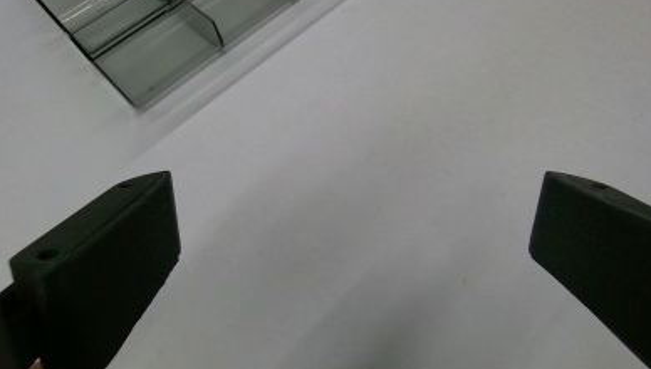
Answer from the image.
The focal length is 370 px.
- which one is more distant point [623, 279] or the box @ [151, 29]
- The box @ [151, 29] sits farther back.
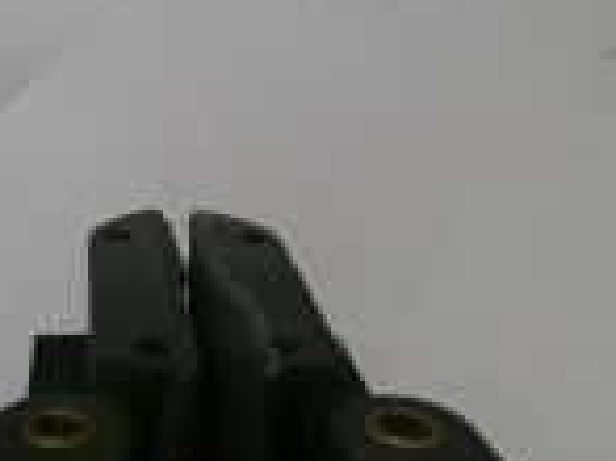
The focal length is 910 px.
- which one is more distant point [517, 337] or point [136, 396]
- Point [517, 337] sits farther back.
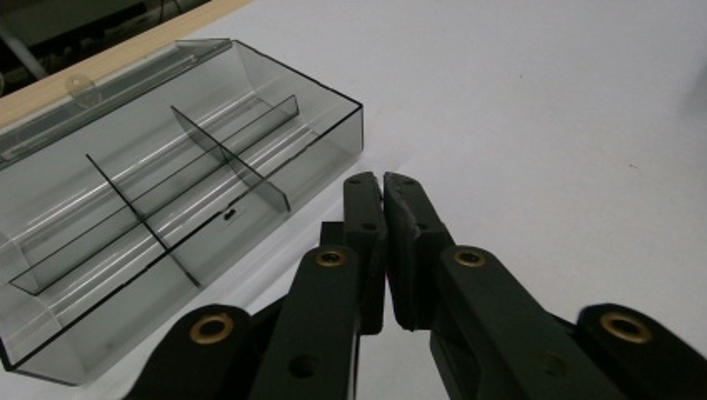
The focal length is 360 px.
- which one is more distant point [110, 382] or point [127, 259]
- Point [127, 259] sits farther back.
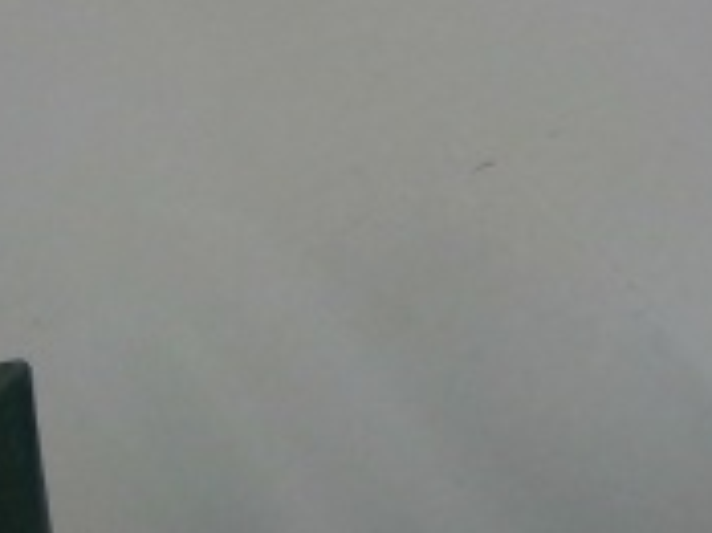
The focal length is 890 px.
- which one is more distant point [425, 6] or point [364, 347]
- Point [425, 6] sits farther back.
